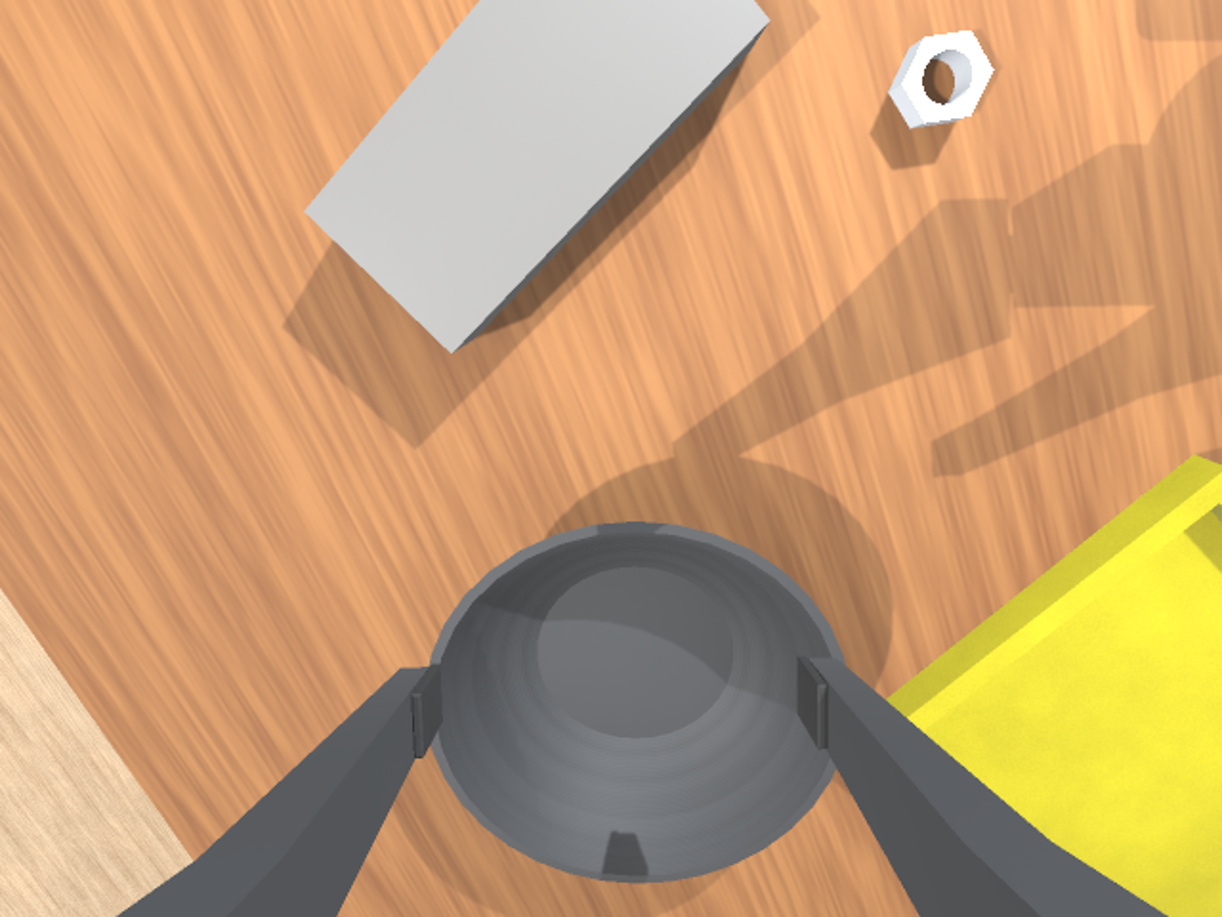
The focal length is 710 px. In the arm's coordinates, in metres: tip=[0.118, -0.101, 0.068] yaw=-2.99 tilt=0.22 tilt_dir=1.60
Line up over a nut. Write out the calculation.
Nut: pixel (963, 71)
Where the gripper would land: (622, 539)
Error right in the image: about 0.088 m
Error up in the image: about 0.123 m
Image right, in the arm's axes = (cos(yaw), sin(yaw)) = (cos(-2.99), sin(-2.99)) = (-0.989, -0.151)
Image up, in the arm's axes = (-sin(yaw), cos(yaw)) = (0.151, -0.989)
Move = error right * image right + error up * image up = 0.088 * (-0.989, -0.151) + 0.123 * (0.151, -0.989) = (-0.068, -0.135) m
Target = tip + move = (0.118, -0.101) + (-0.068, -0.135) = (0.050, -0.236) m
Length of the move = sqrt((-0.068)^2 + (-0.135)^2) = 0.151 m
Already lined up (within 0.02 m)? 0.151 >= 0.02, so no
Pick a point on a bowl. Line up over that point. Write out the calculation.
Bowl: pixel (632, 702)
Where the gripper would land: (622, 539)
Error right in the image: about 0.002 m
Error up in the image: about -0.066 m
Image right, in the arm's axes = (cos(yaw), sin(yaw)) = (cos(-2.99), sin(-2.99)) = (-0.989, -0.151)
Image up, in the arm's axes = (-sin(yaw), cos(yaw)) = (0.151, -0.989)
Move = error right * image right + error up * image up = 0.002 * (-0.989, -0.151) + (-0.066) * (0.151, -0.989) = (-0.012, 0.065) m
Target = tip + move = (0.118, -0.101) + (-0.012, 0.065) = (0.106, -0.036) m
Length of the move = sqrt((-0.012)^2 + 0.065^2) = 0.066 m
Already lined up (within 0.02 m)? 0.066 >= 0.02, so no
